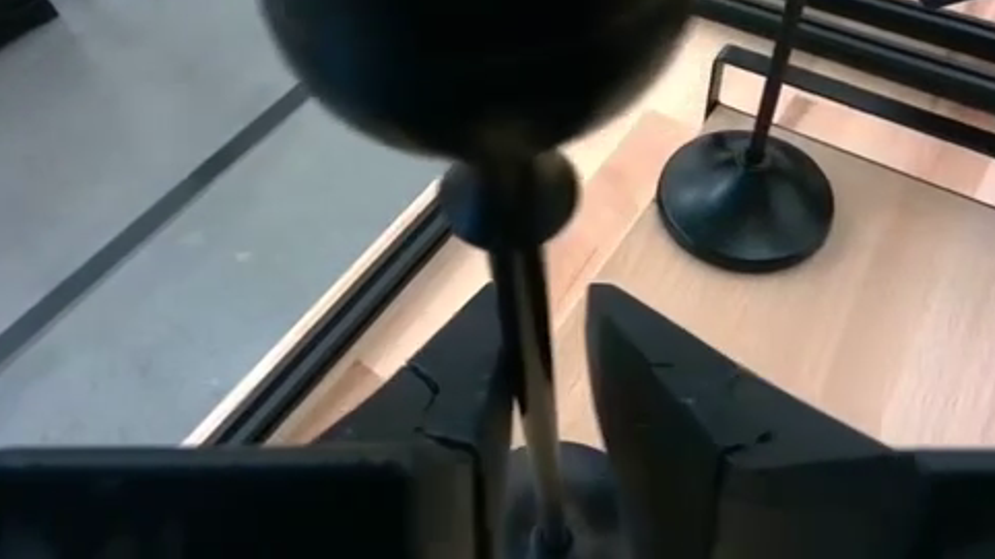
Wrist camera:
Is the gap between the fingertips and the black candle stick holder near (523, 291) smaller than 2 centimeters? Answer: No
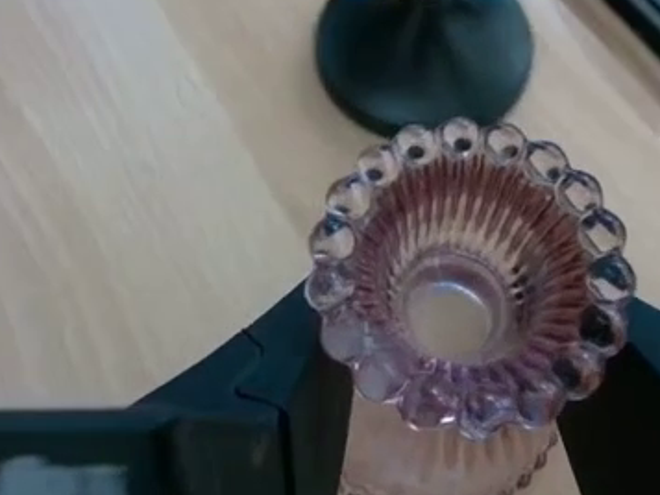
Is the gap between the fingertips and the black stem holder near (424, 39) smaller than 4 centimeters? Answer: No
